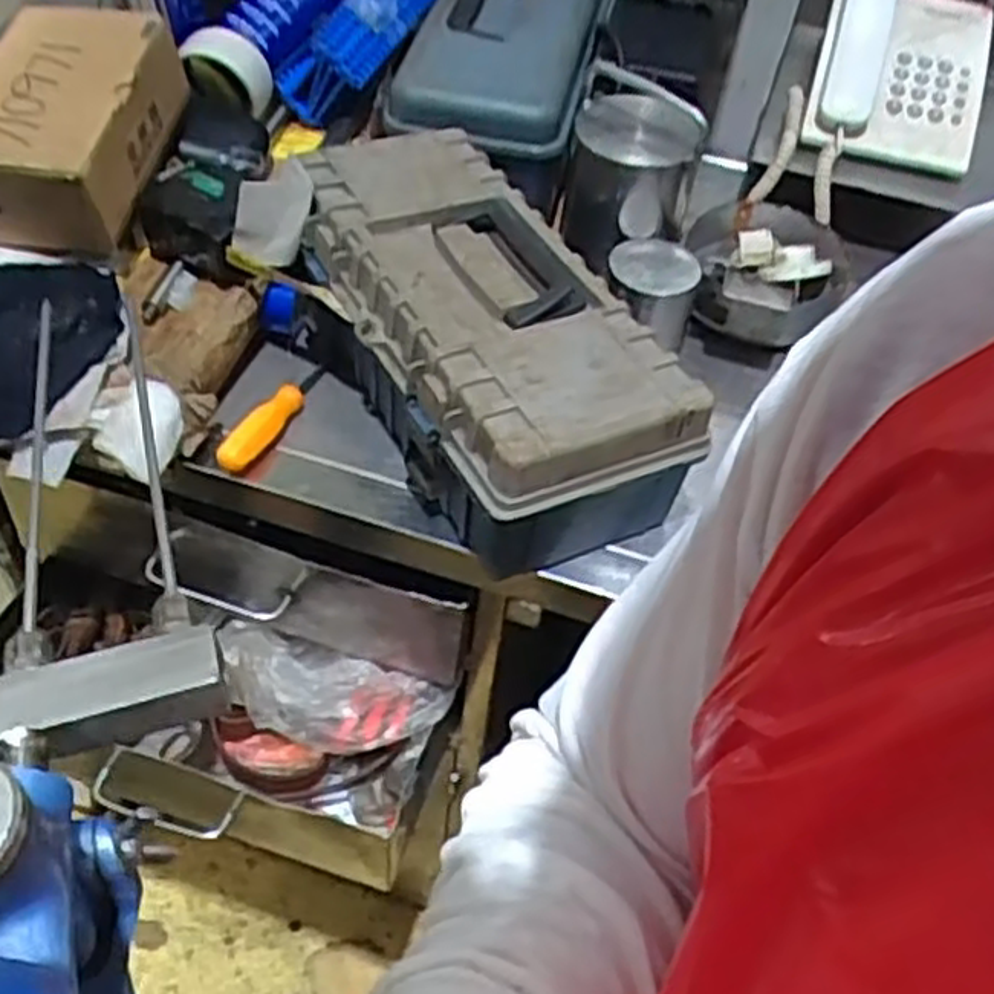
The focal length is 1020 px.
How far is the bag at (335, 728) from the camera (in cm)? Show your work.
Edge pixels: (218, 636), (446, 716)
Real span ≈ 20.3 cm
Span in pixels = √((446 − 218)² + (716 − 636)²) = 242 px
Distance from the camera = focal length × real span / span in pixels = 1020 × 20.3 / 242 = 85.6 cm
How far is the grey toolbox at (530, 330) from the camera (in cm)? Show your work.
Edge pixels: (303, 161), (651, 529)
Real span ≈ 35.5 cm
Span in pixels = √((651 − 303)² + (529 − 161)²) = 506 px
Distance from the camera = focal length × real span / span in pixels = 1020 × 35.5 / 506 = 71.6 cm
